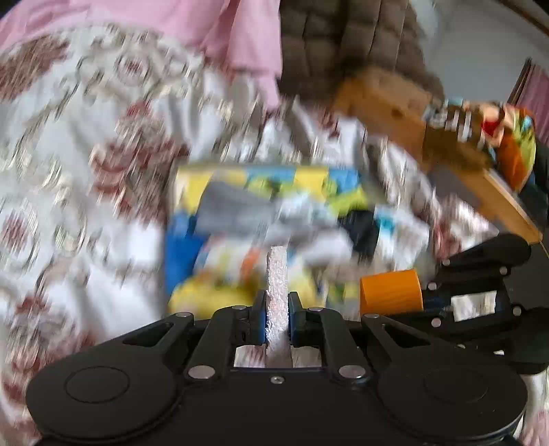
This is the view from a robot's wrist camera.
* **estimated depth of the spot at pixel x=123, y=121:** 27.8 cm
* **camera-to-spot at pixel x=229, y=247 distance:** 24.3 cm
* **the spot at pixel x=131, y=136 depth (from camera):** 29.0 cm
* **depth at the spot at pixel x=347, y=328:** 8.5 cm
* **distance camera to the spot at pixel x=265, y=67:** 49.4 cm
